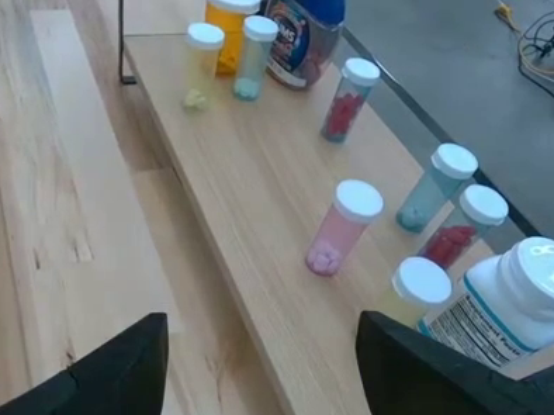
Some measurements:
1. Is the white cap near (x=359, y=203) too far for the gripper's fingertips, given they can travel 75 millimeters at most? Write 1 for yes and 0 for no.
1
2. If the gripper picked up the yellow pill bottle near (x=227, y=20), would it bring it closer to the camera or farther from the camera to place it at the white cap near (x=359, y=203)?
closer
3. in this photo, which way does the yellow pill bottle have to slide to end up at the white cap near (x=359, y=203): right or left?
right
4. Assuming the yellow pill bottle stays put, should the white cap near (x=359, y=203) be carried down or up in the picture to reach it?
up
